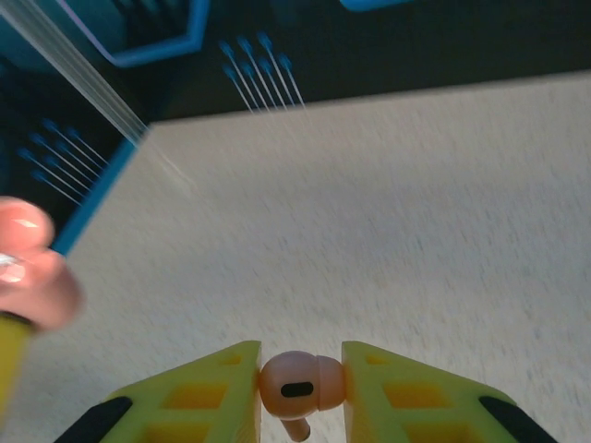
Query: Camera distance of the point at 246,325?
(A) 0.145 metres (B) 0.250 metres (C) 0.432 metres
Result: (C)
Query: Depth to the point at 329,331, please.
(A) 0.704 metres (B) 0.119 metres (C) 0.390 metres (D) 0.216 metres
Result: (C)
Query: What's the depth of the point at 11,300 in this frame?
(A) 0.129 metres (B) 0.495 metres (C) 0.065 metres (D) 0.252 metres
Result: (A)
Query: Measure the point at 72,181 to the point at 246,325, straight line.
(A) 0.537 metres (B) 0.288 metres
Result: (A)
Query: What's the range from the camera to the point at 122,172?
(A) 0.408 metres (B) 0.737 metres (C) 1.331 metres
Result: (B)
